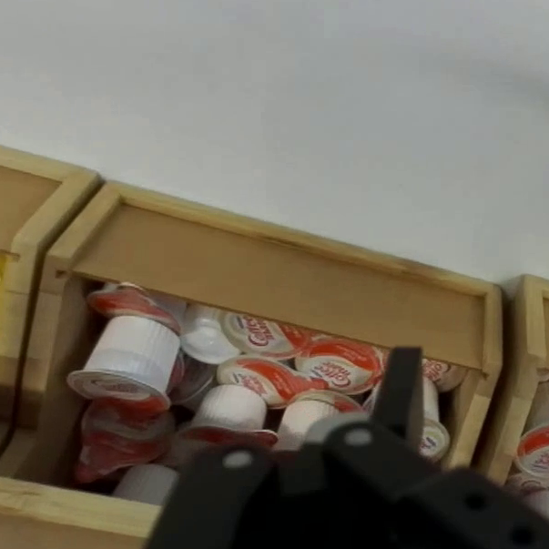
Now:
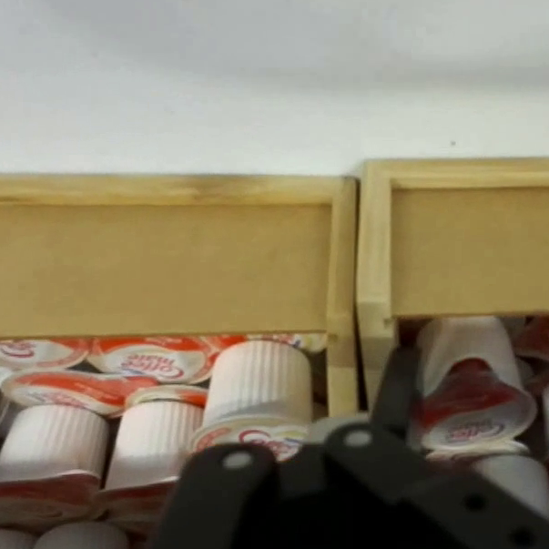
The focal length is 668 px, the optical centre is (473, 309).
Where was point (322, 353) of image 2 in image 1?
[451, 391]
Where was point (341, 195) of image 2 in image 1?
[493, 293]
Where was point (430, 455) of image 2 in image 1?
[514, 478]
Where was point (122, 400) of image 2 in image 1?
[292, 395]
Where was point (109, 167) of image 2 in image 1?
[360, 240]
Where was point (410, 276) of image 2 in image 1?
[548, 350]
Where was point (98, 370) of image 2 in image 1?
[295, 367]
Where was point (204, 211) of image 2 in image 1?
[410, 282]
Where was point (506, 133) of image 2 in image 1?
out of view
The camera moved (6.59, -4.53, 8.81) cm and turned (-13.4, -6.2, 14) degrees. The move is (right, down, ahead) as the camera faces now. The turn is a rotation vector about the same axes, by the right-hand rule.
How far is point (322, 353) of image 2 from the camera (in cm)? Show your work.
Match in image 1: (451, 391)
Lens distortion: small
Corrected for the turn = (451, 391) rotated by (13.4, 6.2, -14) degrees = (524, 229)
Parallax in x = 524 - 322 = 202 px
Pixels from centre = 524 - 473 = 51 px
Depth = (focal length * move right - pixels from centre * move ahead) / parallax = (668 * 6.59 - 51 * 8.81) / 202 = (4402.12 - 449.31) / 202 = 3952.81 / 202 = 19.6 cm
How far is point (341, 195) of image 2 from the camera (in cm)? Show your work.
Match in image 1: (493, 293)
Lens distortion: small
Corrected for the turn = (493, 293) rotated by (13.4, 6.2, -14) degrees = (543, 120)
Parallax in x = 543 - 341 = 202 px
Pixels from centre = 543 - 473 = 70 px
Depth = (focal length * move right - pixels from centre * move ahead) / parallax = (668 * 6.59 - 70 * 8.81) / 202 = (4402.12 - 616.7) / 202 = 3785.42 / 202 = 18.7 cm
